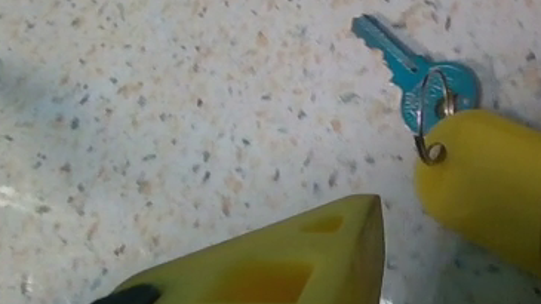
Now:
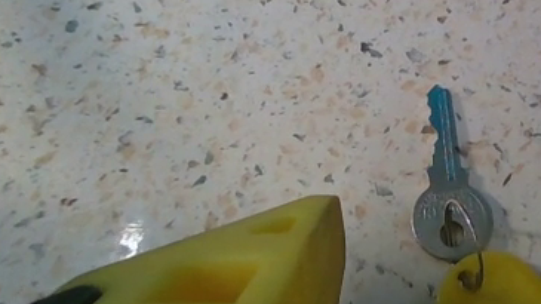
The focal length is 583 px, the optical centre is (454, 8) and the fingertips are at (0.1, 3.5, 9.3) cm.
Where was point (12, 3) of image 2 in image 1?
[30, 134]
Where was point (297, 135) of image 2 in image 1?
[264, 97]
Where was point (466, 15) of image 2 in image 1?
out of view
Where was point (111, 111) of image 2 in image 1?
[124, 166]
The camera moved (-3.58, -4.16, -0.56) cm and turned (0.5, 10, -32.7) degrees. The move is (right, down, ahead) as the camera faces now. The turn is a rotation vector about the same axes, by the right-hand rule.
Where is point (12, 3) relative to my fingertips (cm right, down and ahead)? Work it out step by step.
Same point in image 1: (30, 134)
Lens distortion: small
Without the rotation = (30, 134) rotated by (-0.5, -10, 32.7) degrees = (-149, -162)
Parallax in y = -162 - 3 = -165 px
Pixels from centre = -162 - 8 = -170 px
Depth = (focal length * move down - pixels from centre * move ahead) / parallax = (583 * (-4.16) - (-170) * (-0.56)) / (-165) = (-2425.28 - 95.2) / (-165) = -2520.48 / (-165) = 15.3 cm
Right of the camera ~ -11.8 cm
Down from the camera ~ -0.1 cm
From the fingertips = (right, down, depth) - fingertips = (-11.8, -0.1, 15.3) - (0.1, 3.5, 9.3) = (-11.9, -3.6, 6.0) cm
Between the fingers? no
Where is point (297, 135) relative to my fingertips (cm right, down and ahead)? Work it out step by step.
Same point in image 1: (264, 97)
Lens distortion: small
Without the rotation = (264, 97) rotated by (-0.5, -10, 32.7) degrees = (127, -47)
Parallax in y = -47 - 135 = -182 px
Pixels from centre = -47 - 8 = -55 px
Depth = (focal length * move down - pixels from centre * move ahead) / parallax = (583 * (-4.16) - (-55) * (-0.56)) / (-182) = (-2425.28 - 30.8) / (-182) = -2456.08 / (-182) = 13.5 cm
Right of the camera = (x - centre x) * depth / focal length = (297 - 454) * 13.5 / 583 = -3.6 cm
Down from the camera = (y - centre y) * depth / focal length = (135 - 8) * 13.5 / 583 = 2.9 cm
From the fingertips = (right, down, depth) - fingertips = (-3.6, 2.9, 13.5) - (0.1, 3.5, 9.3) = (-3.7, -0.6, 4.2) cm
Between the fingers? no
